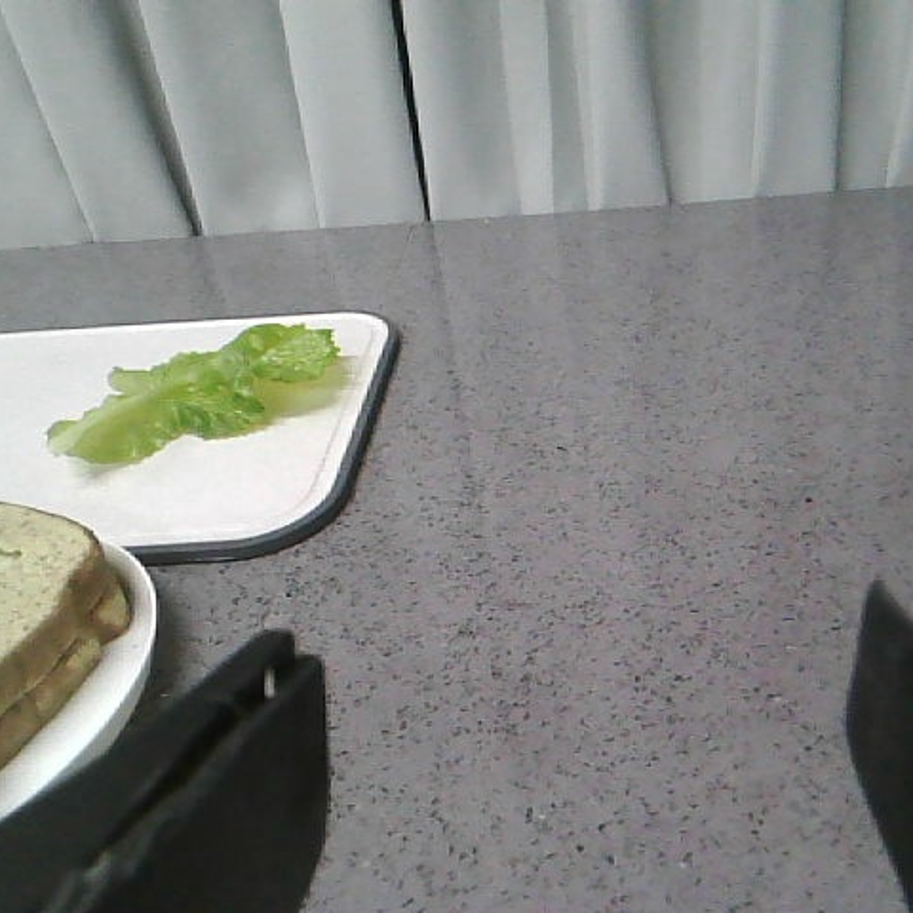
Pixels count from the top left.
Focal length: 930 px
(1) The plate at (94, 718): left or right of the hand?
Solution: Easy: left.
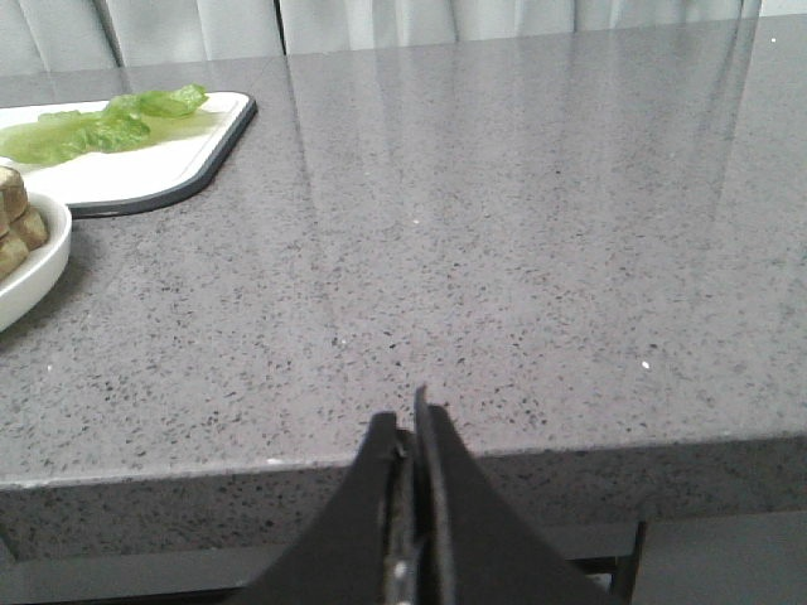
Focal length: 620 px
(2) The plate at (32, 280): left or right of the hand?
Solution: Easy: left.
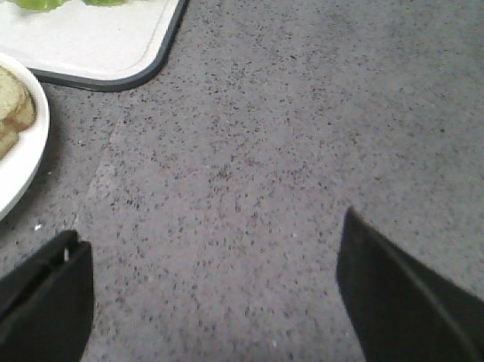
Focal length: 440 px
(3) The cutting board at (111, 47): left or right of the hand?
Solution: Easy: left.
